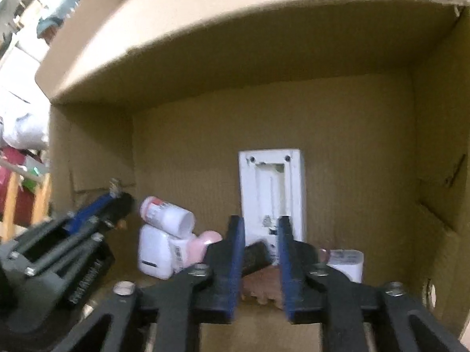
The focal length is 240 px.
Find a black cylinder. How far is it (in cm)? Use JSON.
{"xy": [258, 258], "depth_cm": 14.5}
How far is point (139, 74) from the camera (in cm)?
13.1
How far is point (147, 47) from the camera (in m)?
0.099
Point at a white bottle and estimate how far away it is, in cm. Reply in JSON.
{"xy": [166, 219], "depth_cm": 19.9}
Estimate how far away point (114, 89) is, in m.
0.149
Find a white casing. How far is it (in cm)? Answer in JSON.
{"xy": [271, 193], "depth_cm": 17.2}
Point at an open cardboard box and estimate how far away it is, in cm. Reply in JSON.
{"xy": [453, 134], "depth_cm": 9.2}
